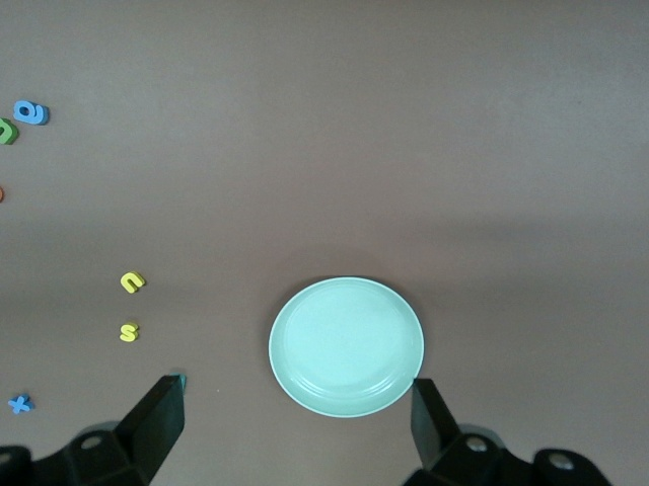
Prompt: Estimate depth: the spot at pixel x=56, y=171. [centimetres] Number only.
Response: 47.5

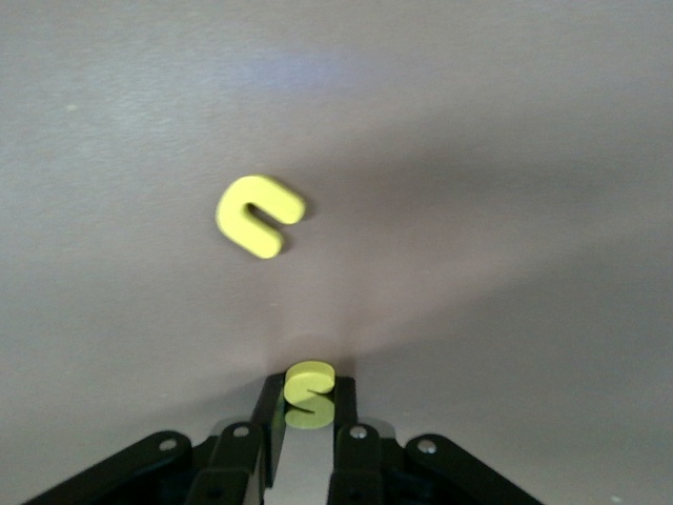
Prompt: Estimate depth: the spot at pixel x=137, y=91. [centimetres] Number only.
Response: 13.0

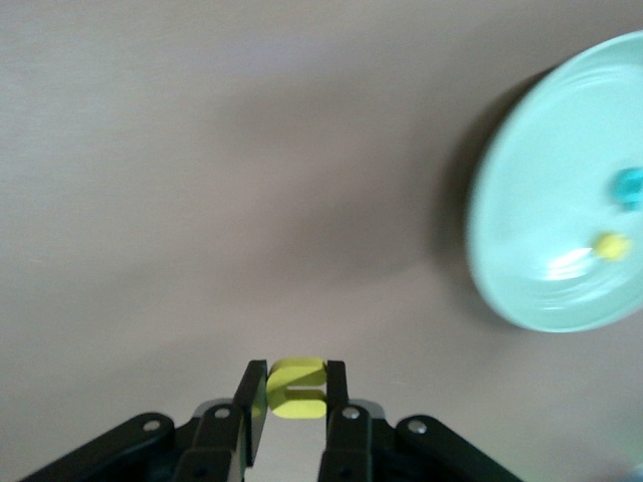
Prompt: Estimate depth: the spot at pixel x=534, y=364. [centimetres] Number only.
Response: 33.2

